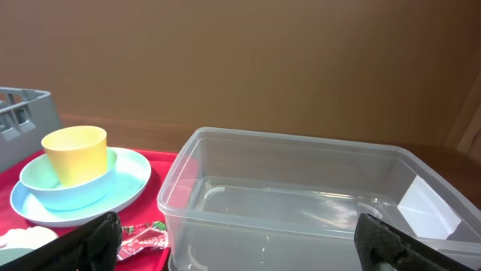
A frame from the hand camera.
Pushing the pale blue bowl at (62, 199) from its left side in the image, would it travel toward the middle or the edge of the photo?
the middle
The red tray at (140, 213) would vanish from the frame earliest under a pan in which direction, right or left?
right
